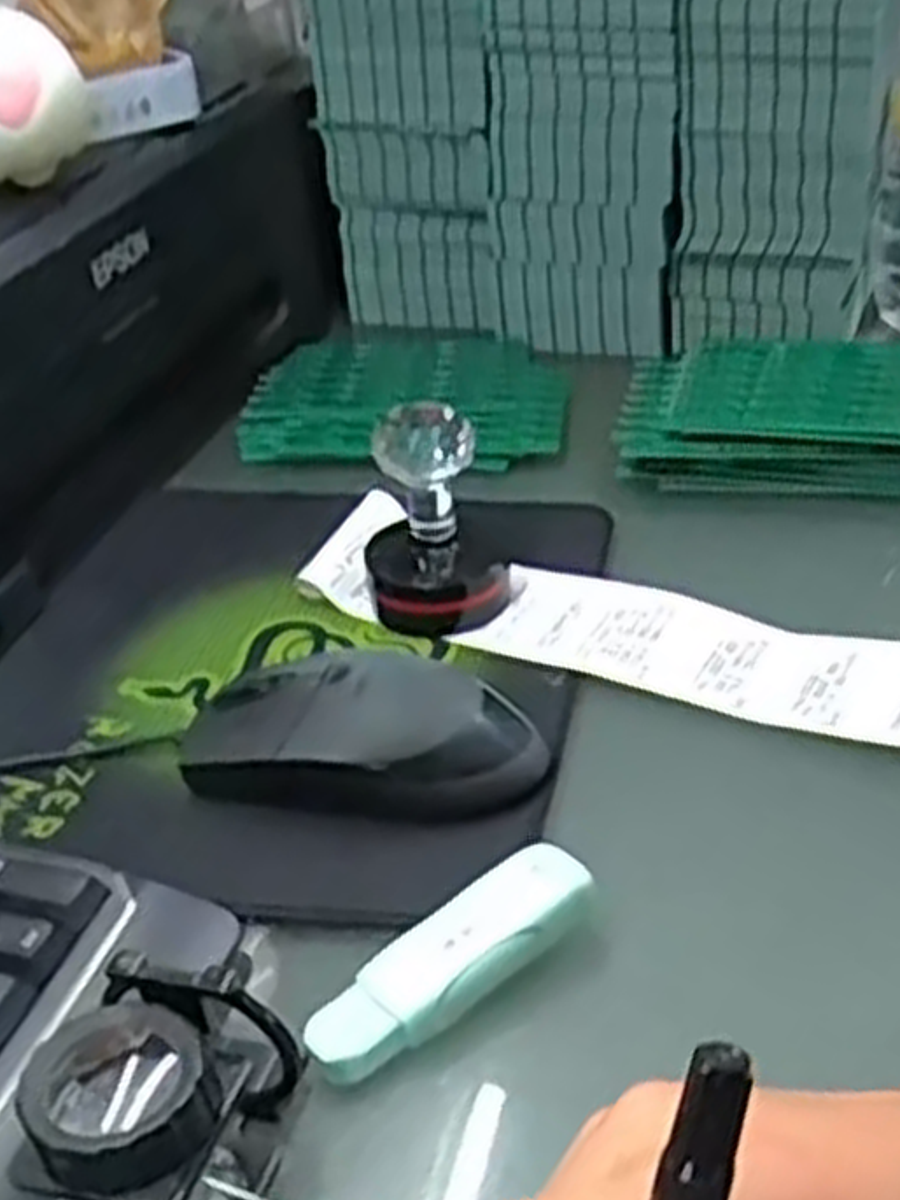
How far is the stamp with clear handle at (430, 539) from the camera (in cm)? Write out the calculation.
Edges: (401, 404), (455, 635)
Physical size ≈ 8.6 cm
Size in pixels = √((455 - 401)² + (635 - 404)²) = 237 px
Focal length ≈ 1370 px
Depth = focal length · physical size / size in pixels = 1370 · 8.6 / 237 = 49.7 cm
